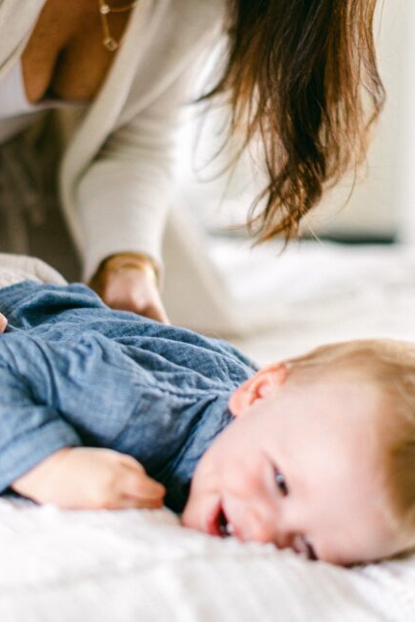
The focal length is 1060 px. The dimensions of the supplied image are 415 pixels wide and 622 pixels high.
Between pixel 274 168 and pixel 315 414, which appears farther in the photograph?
pixel 274 168

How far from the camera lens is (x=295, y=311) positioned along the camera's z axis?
6.67ft

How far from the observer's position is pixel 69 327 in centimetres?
101

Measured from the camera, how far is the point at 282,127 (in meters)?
1.41

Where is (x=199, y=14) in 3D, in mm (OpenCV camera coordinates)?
(-11, -435, 1528)

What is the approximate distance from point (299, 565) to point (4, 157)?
3.47ft

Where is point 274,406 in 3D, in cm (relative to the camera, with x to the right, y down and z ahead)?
(5, 7, 83)

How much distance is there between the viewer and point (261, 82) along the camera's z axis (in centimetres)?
143

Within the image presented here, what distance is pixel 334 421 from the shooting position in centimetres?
79

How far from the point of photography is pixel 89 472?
804 mm

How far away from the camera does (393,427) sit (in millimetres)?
776

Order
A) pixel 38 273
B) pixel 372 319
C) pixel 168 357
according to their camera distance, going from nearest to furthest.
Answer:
1. pixel 168 357
2. pixel 38 273
3. pixel 372 319

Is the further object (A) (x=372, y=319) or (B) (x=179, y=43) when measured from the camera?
(A) (x=372, y=319)

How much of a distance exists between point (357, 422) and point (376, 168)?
2218 mm

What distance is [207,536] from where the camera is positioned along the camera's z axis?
79 centimetres

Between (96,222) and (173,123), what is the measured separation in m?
0.25

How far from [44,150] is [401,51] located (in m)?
1.74

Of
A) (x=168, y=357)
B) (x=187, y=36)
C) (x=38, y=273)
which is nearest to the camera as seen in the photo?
(x=168, y=357)

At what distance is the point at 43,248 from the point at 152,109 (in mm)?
296

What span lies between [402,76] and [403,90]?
1.7 inches

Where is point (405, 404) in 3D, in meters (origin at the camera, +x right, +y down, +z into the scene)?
(0.15, 0.07, 0.79)

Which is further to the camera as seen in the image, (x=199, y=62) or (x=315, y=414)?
(x=199, y=62)

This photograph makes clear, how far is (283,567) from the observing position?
2.48ft
